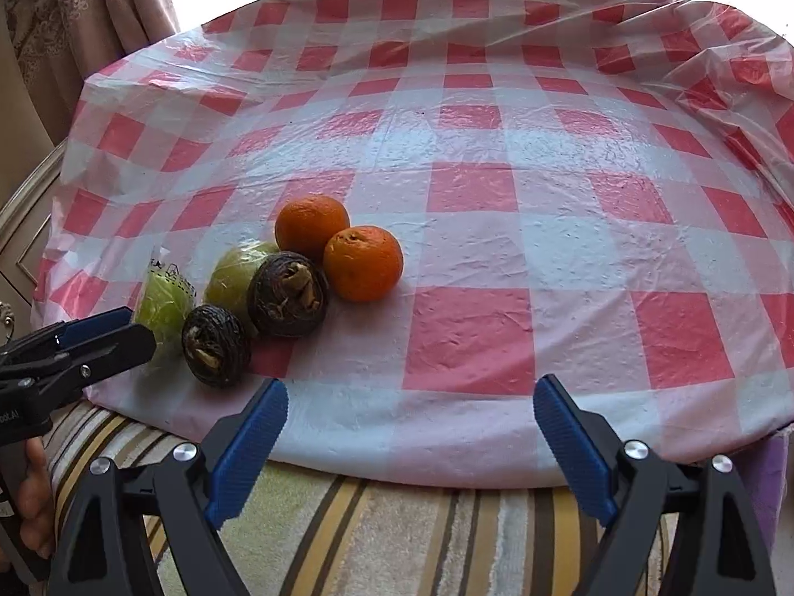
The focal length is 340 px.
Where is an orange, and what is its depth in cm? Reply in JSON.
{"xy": [362, 259], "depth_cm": 15.0}
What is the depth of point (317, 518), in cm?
10.4
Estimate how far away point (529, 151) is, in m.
0.237
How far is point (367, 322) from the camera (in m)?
0.164
